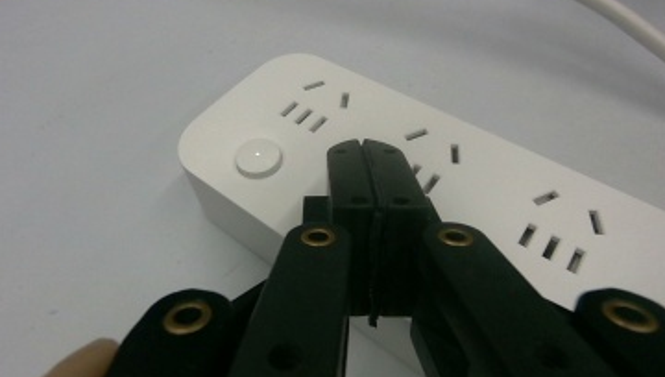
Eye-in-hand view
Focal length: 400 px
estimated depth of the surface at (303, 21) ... 22.8 cm
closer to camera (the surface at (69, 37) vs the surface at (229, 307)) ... The surface at (229, 307)
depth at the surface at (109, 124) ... 19.0 cm
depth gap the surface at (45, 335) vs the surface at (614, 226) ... 2.6 cm
